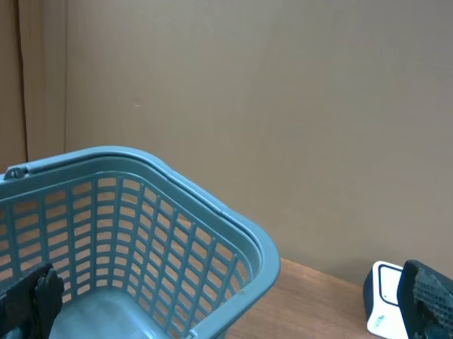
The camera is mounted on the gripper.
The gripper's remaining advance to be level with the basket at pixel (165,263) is 11.6 inches.
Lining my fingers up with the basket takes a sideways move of 3.6 inches left.
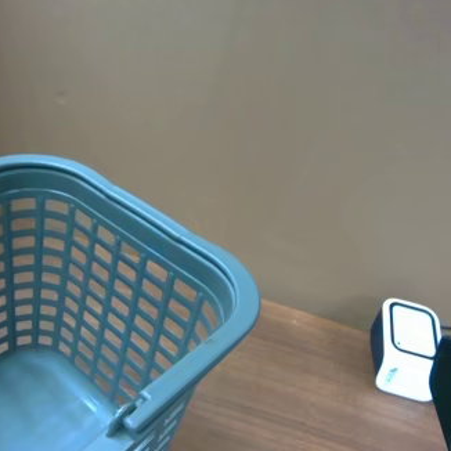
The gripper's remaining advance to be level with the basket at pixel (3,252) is 13.0 inches.
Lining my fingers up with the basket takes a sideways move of 8.5 inches left.
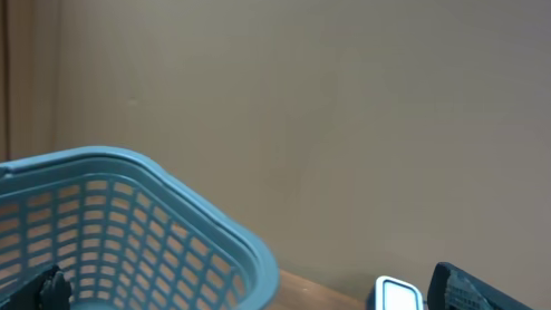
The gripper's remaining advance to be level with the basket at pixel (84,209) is 12.8 inches.
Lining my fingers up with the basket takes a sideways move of 8.6 inches left.
